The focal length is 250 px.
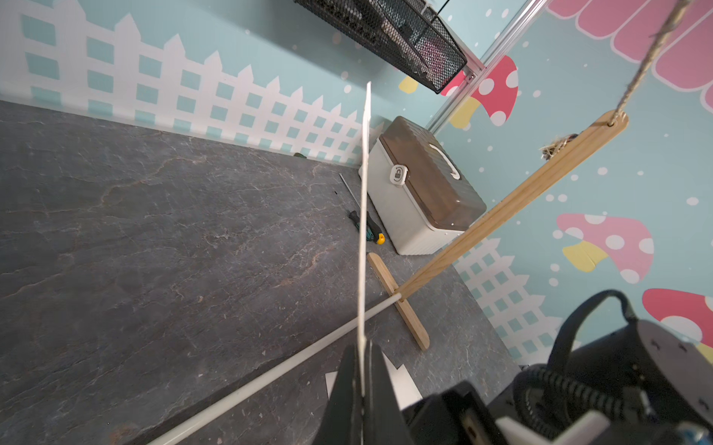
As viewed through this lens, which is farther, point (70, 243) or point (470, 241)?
point (470, 241)

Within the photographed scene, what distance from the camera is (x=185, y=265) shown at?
369mm

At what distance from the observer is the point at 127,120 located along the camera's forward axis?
1.584 ft

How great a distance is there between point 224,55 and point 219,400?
526 millimetres

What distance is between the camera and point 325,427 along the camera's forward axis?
0.061 meters

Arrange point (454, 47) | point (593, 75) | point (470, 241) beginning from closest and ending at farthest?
point (470, 241)
point (454, 47)
point (593, 75)

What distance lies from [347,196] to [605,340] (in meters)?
0.597

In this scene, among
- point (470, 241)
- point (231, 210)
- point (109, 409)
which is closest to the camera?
point (109, 409)

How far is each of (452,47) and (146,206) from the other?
0.618m

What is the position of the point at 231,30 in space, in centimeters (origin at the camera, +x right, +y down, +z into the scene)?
(-22.3, -32.2, 45.2)

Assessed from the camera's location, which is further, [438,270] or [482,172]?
[482,172]

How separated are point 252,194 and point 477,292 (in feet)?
2.386

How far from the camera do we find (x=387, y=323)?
1.715 ft

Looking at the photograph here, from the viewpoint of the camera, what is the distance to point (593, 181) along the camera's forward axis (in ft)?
2.025

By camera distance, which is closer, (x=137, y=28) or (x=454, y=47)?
(x=137, y=28)

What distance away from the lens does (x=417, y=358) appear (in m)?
0.513

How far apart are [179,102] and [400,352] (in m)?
0.630

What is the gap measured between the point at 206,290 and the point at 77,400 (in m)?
0.146

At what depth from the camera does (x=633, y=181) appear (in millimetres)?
567

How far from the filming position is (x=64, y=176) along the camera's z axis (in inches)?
13.72

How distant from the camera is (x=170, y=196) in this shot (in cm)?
41.8

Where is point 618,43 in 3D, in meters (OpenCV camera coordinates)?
(0.619, -0.397, 0.580)

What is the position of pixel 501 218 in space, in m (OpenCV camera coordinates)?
(0.225, -0.005, 0.390)
